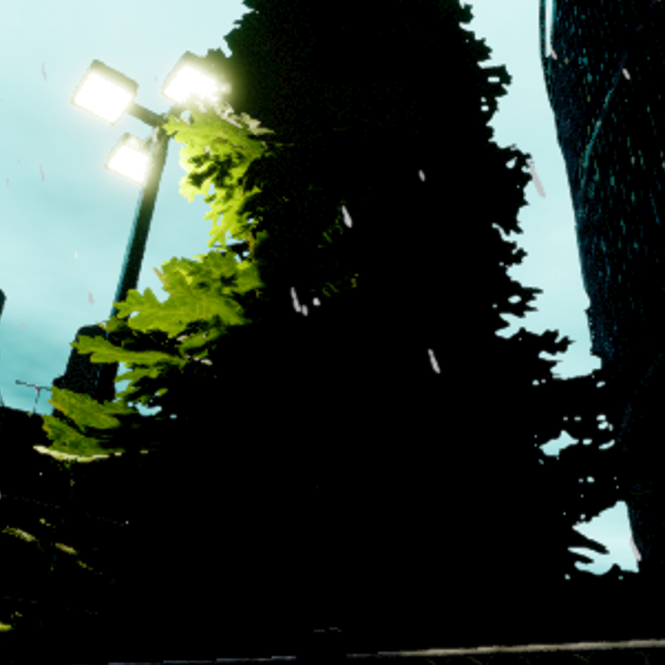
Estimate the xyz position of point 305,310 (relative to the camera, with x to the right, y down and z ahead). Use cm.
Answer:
(-25, -19, 548)

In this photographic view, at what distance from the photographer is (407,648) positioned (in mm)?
4390

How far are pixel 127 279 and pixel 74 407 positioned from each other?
8.22 feet

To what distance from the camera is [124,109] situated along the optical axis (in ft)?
29.8

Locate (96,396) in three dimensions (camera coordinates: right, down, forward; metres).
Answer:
(-2.55, 0.66, 7.31)

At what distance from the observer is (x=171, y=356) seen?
5.66 meters

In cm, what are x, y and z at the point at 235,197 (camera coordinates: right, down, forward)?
(-125, -168, 854)

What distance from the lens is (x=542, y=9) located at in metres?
11.6

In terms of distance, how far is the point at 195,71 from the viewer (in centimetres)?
854

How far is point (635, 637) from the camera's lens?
4315 mm

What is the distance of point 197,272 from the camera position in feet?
17.2

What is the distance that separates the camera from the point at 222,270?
5240mm

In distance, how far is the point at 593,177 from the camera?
8674 millimetres
